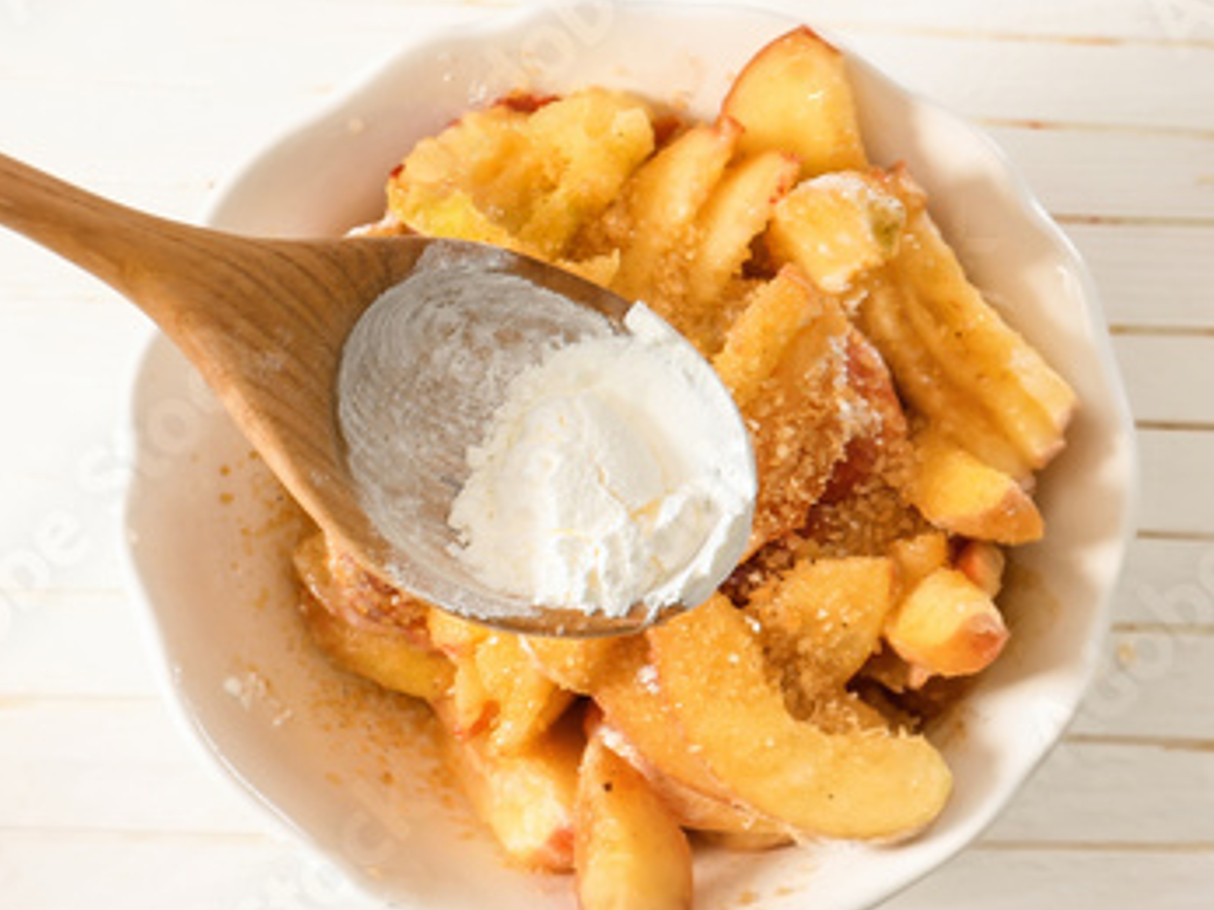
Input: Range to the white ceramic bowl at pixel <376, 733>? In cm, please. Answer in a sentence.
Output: From where the picture was taken, the white ceramic bowl at pixel <376, 733> is about 71.5 centimeters away.
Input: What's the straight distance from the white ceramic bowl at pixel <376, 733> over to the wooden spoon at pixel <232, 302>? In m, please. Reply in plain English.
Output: Straight-line distance, the white ceramic bowl at pixel <376, 733> to the wooden spoon at pixel <232, 302>: 0.100 meters.
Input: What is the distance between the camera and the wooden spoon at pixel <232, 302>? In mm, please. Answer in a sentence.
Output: The distance between the lens and the wooden spoon at pixel <232, 302> is 659 millimeters.
